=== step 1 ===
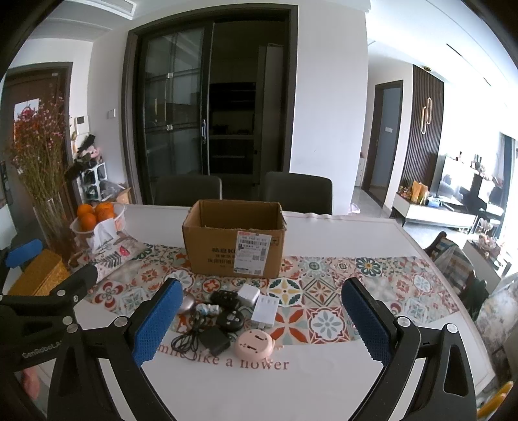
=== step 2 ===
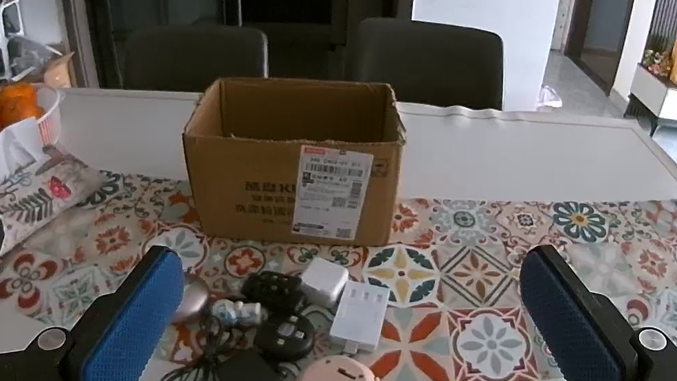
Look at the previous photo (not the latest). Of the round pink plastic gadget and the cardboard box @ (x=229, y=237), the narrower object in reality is the round pink plastic gadget.
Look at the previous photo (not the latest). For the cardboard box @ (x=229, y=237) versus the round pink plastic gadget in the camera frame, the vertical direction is up.
